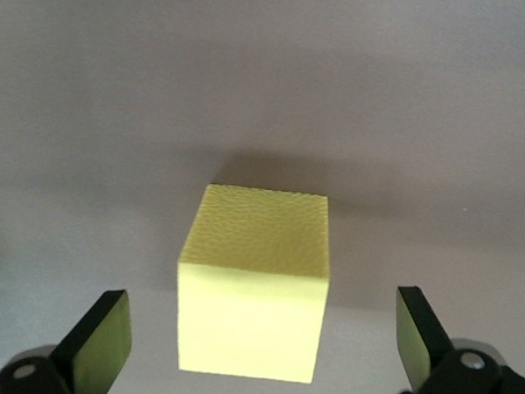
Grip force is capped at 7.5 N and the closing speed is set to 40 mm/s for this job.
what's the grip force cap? 7.5 N
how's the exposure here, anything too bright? The lower face looks very bright and washed out, while the top face is darker.
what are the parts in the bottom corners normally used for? gripping and holding objects
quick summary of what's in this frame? A yellow block with a textured top sits on a plain greyish surface, with two black gripper fingers at the bottom corners.
